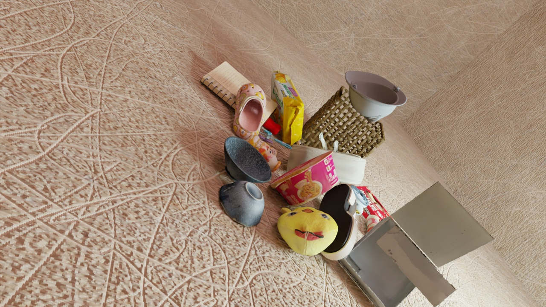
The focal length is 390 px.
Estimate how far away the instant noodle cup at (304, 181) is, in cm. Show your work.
Opposite edges: (270, 185), (332, 152)
True size parallel to the image plane ≈ 17.8 cm
Size in the image = sqrt((332 - 270)^2 + (185 - 152)^2) = 70 px
Depth = focal length * true size / size in the image = 390 * 17.8 / 70 = 99.2 cm
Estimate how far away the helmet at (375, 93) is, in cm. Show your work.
Opposite edges: (349, 97), (406, 97)
True size parallel to the image plane ≈ 19.3 cm
Size in the image = 406 - 349 = 57 px
Depth = focal length * true size / size in the image = 390 * 19.3 / 57 = 132.1 cm
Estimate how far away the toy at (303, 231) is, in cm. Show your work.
Opposite edges: (277, 228), (338, 228)
True size parallel to the image plane ≈ 13.7 cm
Size in the image = 338 - 277 = 61 px
Depth = focal length * true size / size in the image = 390 * 13.7 / 61 = 87.6 cm
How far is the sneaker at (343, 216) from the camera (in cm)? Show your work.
Opposite edges: (337, 185), (339, 260)
True size parallel to the image plane ≈ 19.2 cm
Size in the image = sqrt((339 - 337)^2 + (260 - 185)^2) = 75 px
Depth = focal length * true size / size in the image = 390 * 19.2 / 75 = 99.8 cm
